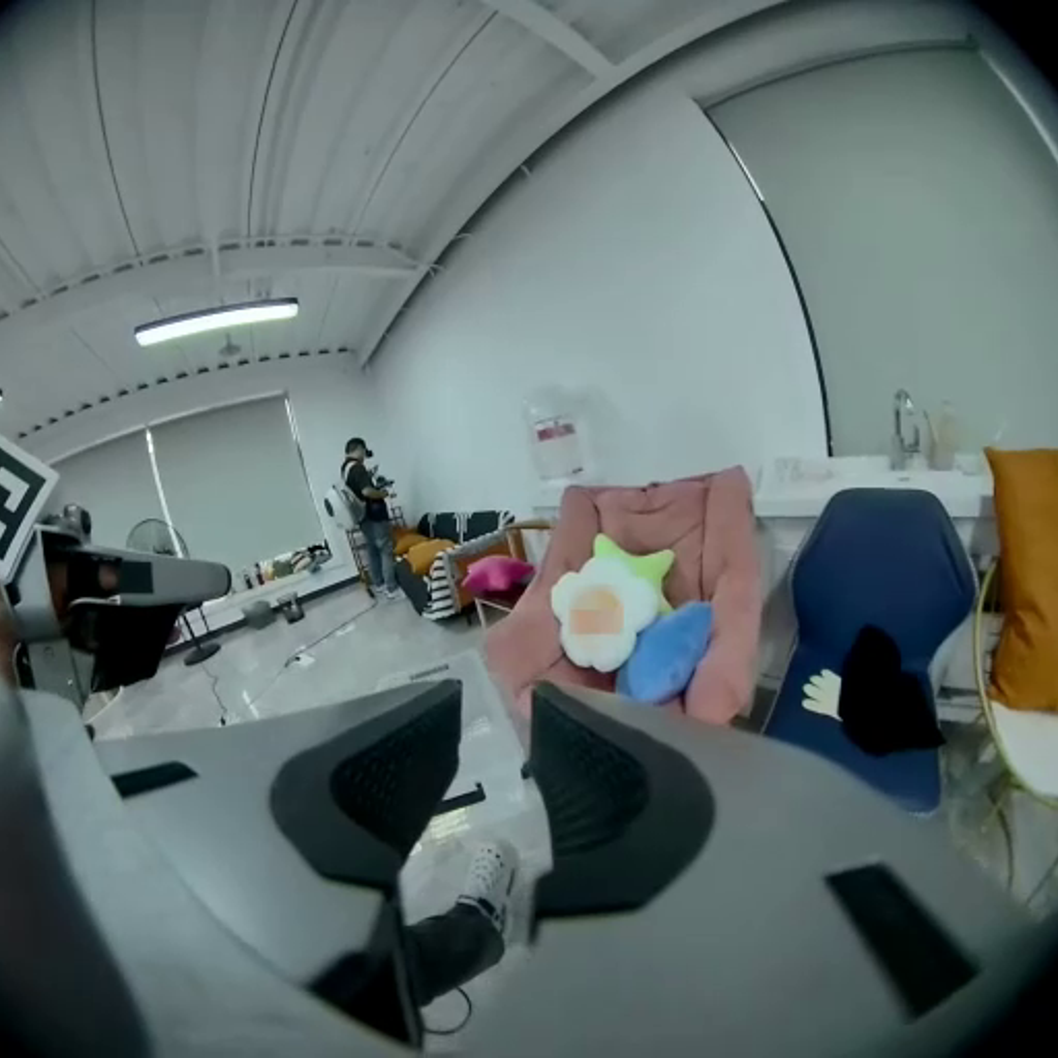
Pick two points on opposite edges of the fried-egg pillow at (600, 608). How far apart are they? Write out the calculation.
Real size: about 27.7 cm
Endpoints: (566, 654), (629, 570)
Apparent size = sqrt((629 - 566)^2 + (654 - 570)^2) = 105 px
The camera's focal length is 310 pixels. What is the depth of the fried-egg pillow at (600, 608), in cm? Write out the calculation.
Distance = focal length * real size / apparent size = 310 * 27.7 / 105 = 81.8 cm
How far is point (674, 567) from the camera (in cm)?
88.4
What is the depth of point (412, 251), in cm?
188.0
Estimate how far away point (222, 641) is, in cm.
251.7
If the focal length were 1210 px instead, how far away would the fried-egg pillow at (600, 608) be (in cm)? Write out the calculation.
Distance = focal length * real size / apparent size = 1210 * 27.7 / 105 = 319.2 cm
